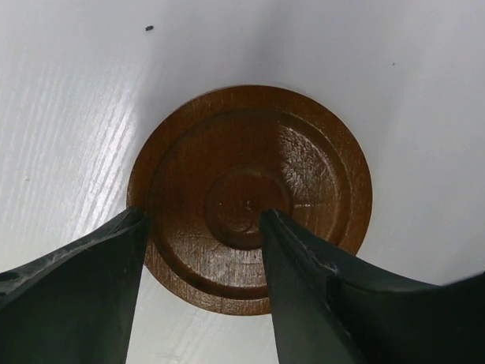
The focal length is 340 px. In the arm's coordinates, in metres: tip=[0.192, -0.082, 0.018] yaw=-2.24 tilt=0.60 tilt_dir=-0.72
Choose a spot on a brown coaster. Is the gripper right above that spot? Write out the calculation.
Brown coaster: pixel (251, 151)
Spot straight below the gripper: (202, 207)
Gap right in the image ≈ 0.022 m
Gap up in the image ≈ 0.027 m
Image right, in the arm's axes = (cos(yaw), sin(yaw)) = (cos(-2.24), sin(-2.24)) = (-0.620, -0.784)
Image up, in the arm's axes = (-sin(yaw), cos(yaw)) = (0.784, -0.620)
Move = gap right * image right + gap up * image up = 0.022 * (-0.620, -0.784) + 0.027 * (0.784, -0.620) = (0.008, -0.034) m
Goal = tip + move = (0.192, -0.082) + (0.008, -0.034) = (0.200, -0.116) m
Length of the move = sqrt(0.008^2 + (-0.034)^2) = 0.035 m
Lined up (within 0.02 m)? 0.035 >= 0.02, so no
